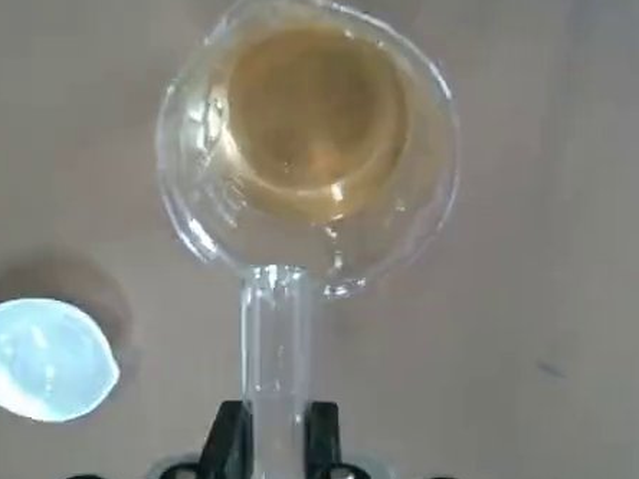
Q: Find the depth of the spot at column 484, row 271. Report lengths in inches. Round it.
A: 11 in
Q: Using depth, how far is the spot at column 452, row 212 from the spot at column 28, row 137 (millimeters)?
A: 186 mm
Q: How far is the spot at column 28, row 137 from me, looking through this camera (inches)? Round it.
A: 9 in
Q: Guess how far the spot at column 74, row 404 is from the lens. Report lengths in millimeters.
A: 261 mm
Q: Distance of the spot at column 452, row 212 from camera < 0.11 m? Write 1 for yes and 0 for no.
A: 0
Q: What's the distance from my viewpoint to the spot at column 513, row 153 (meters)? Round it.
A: 0.24 m
